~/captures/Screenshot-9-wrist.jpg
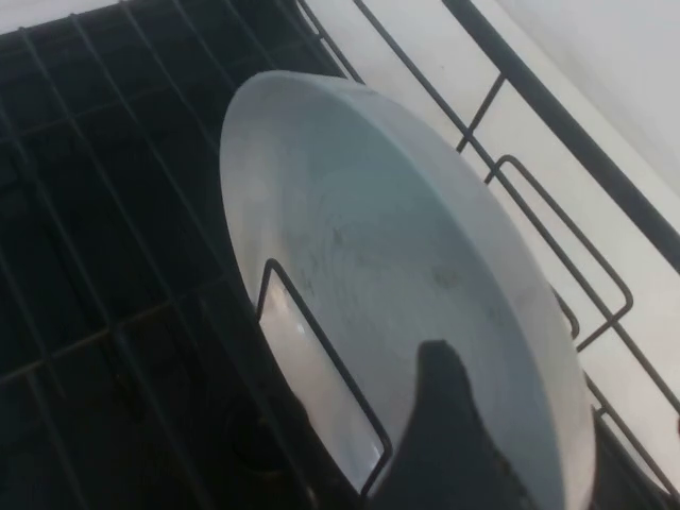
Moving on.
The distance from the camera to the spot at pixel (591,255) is 40.0 centimetres.
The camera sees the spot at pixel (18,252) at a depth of 33.6 centimetres.
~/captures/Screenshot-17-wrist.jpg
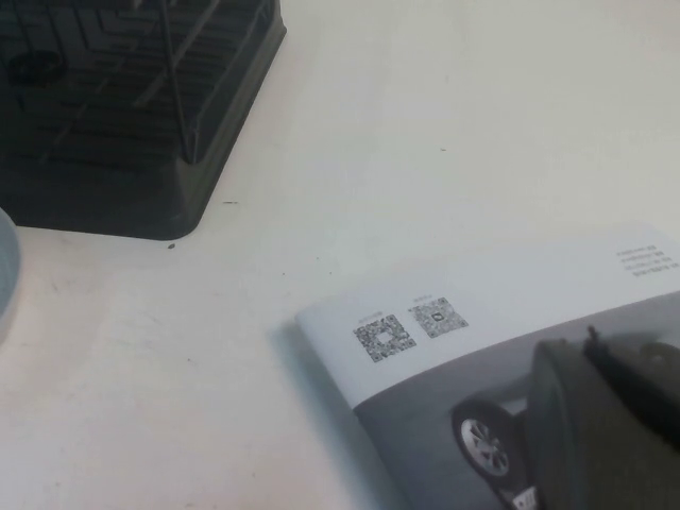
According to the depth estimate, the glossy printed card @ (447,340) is 28.0 centimetres from the camera.
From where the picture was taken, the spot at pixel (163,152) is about 32.8 centimetres away.
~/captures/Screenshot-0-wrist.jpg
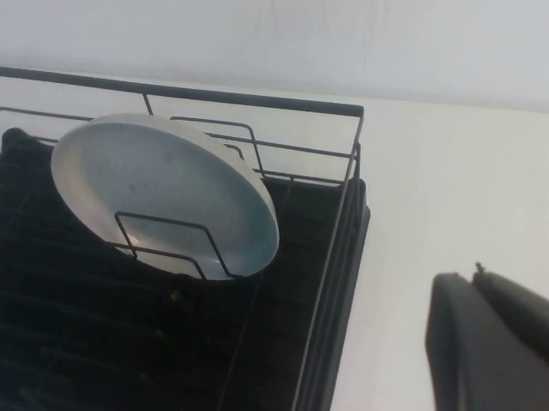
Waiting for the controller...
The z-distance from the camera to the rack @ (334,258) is 44.3 centimetres.
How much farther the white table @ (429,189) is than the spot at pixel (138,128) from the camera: 18.0 centimetres.
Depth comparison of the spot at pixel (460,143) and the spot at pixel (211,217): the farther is the spot at pixel (460,143).
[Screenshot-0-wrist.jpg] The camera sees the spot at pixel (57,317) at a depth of 47.6 centimetres.
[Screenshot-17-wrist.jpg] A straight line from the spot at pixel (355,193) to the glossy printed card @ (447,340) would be 12.6 centimetres long.
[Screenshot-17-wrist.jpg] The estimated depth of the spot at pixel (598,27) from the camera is 57.3 centimetres.
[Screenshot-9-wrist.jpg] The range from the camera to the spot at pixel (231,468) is 29.2 centimetres.
